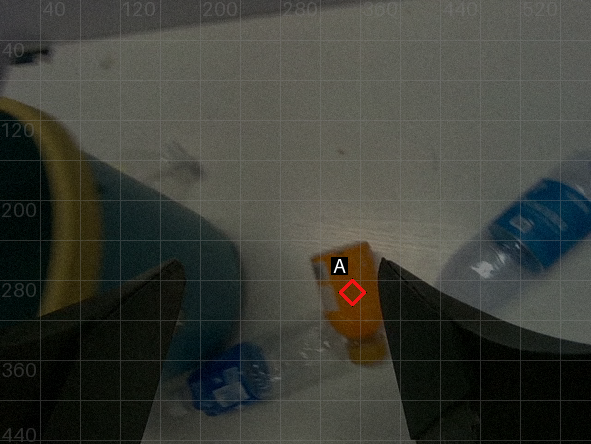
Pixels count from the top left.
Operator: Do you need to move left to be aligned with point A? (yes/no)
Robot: No
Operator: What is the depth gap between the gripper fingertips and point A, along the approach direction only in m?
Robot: 0.089 meters
